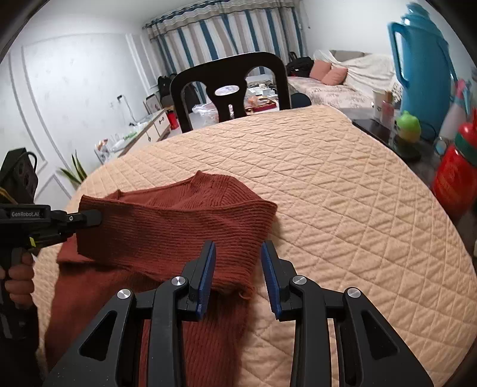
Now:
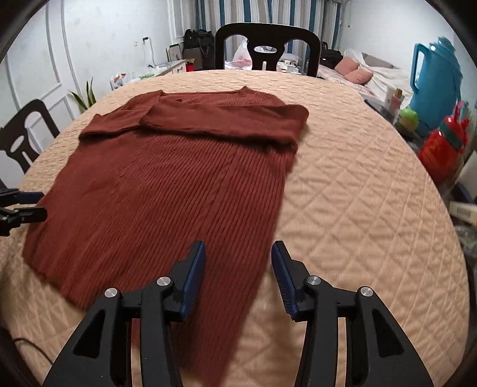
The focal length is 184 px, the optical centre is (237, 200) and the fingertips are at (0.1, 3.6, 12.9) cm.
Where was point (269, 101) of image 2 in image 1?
[227, 192]
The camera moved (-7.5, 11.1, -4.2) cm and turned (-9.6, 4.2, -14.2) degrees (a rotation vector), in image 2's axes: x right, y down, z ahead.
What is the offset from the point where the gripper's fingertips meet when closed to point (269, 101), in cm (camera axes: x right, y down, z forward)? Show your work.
Same point in image 1: (227, 192)
Lens distortion: too large to triangulate
Estimated depth ≈ 27.1 cm
Right of the camera ≈ 5.4 cm
Down from the camera ≈ -16.4 cm
From the fingertips = (right, down, depth) − fingertips = (5.4, -16.4, 27.1) − (0.1, 3.6, 12.9) = (5.3, -20.0, 14.2) cm
Would closing now pinch that exact spot? no
